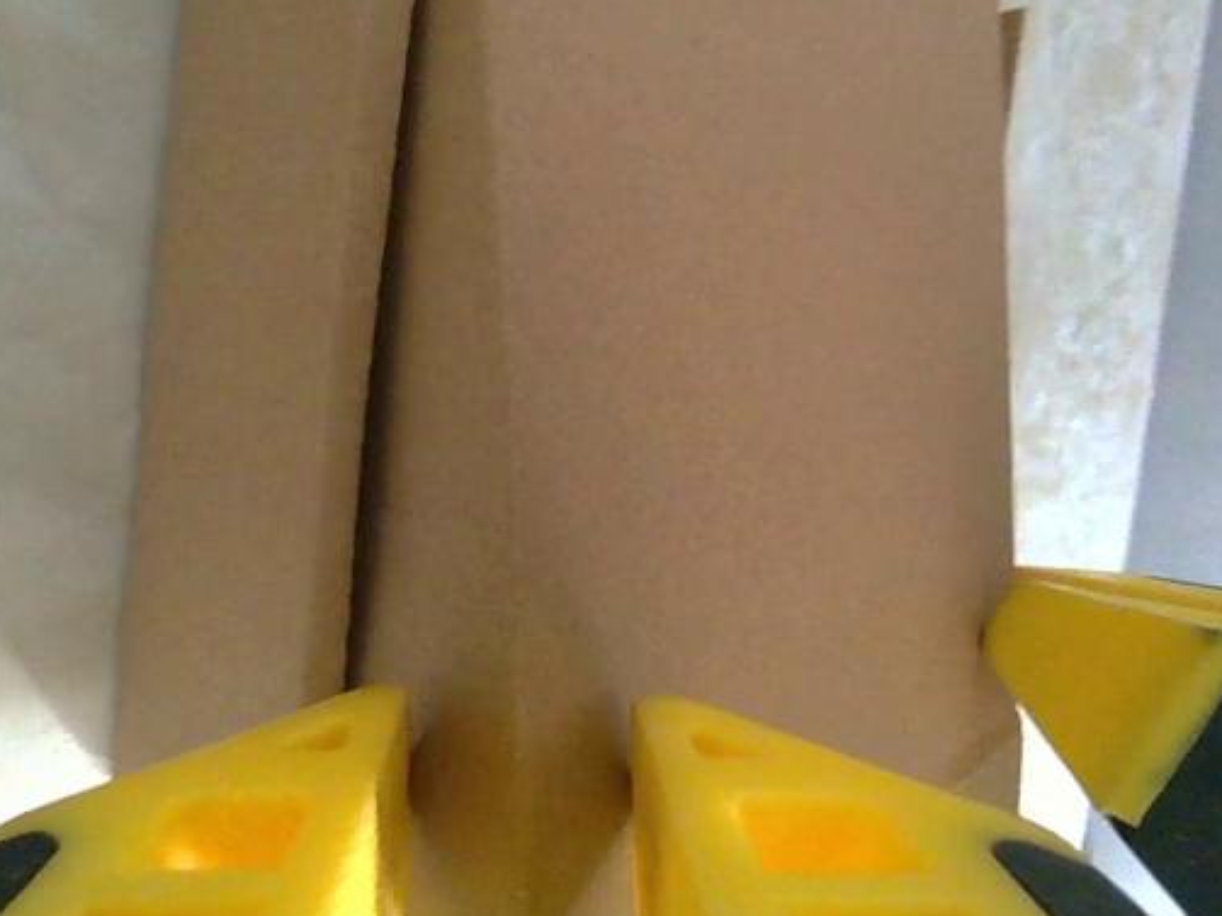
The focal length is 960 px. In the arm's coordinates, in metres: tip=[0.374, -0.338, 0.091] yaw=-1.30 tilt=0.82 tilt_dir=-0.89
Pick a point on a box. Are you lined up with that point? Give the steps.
Box: at (698, 287)
Spot straight below the gripper: (521, 740)
Offset right in the image: about 0.044 m
Offset up in the image: about 0.042 m
Image right, in the arm's axes = (cos(yaw), sin(yaw)) = (cos(-1.30), sin(-1.30)) = (0.267, -0.964)
Image up, in the arm's axes = (-sin(yaw), cos(yaw)) = (0.964, 0.267)
Move = offset right * image right + offset up * image up = 0.044 * (0.267, -0.964) + 0.042 * (0.964, 0.267) = (0.052, -0.031) m
Target = tip + move = (0.374, -0.338) + (0.052, -0.031) = (0.426, -0.369) m
Distance to move = sqrt(0.052^2 + (-0.031)^2) = 0.061 m
Lined up (within 0.02 m)? 0.061 >= 0.02, so no
